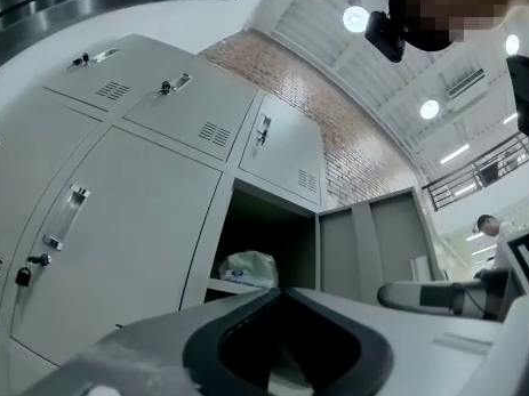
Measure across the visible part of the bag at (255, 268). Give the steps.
Physical span ≈ 13.6 cm
Edge pixels: (223, 262), (278, 273)
Span in pixels = √((278 − 223)² + (273 − 262)²) = 56 px
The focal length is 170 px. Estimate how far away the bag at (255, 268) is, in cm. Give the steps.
Distance = focal length × physical span ÷ span in pixels = 170 × 13.6 ÷ 56 = 41.3 cm
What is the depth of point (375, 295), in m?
0.275
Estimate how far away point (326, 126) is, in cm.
176.1
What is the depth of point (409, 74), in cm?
292.6
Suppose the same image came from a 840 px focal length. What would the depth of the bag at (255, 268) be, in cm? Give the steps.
Distance = focal length × physical span ÷ span in pixels = 840 × 13.6 ÷ 56 = 204.0 cm
